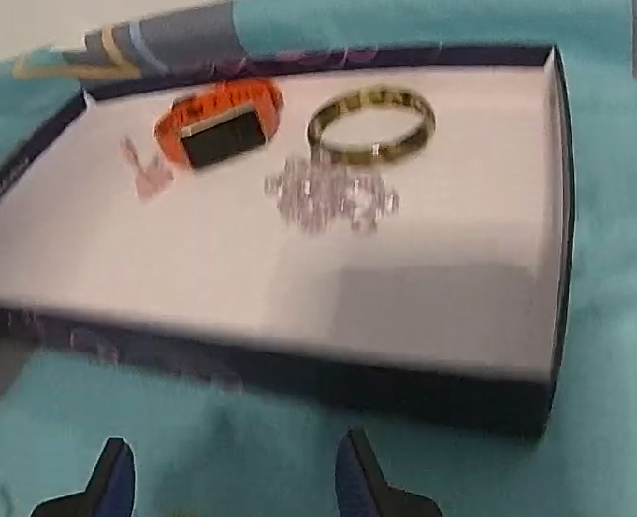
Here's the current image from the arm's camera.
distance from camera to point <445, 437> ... 15 cm.
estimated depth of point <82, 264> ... 26 cm.
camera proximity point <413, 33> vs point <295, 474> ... Point <295, 474>.
